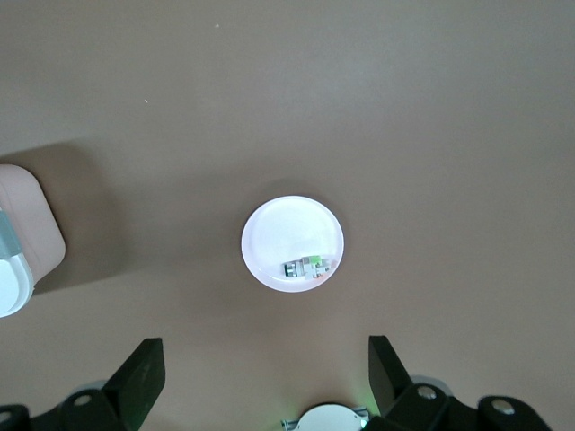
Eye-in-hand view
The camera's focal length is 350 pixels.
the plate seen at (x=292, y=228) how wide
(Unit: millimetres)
Approx. 184 mm.
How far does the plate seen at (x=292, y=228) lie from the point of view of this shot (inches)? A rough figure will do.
Approx. 25 in.
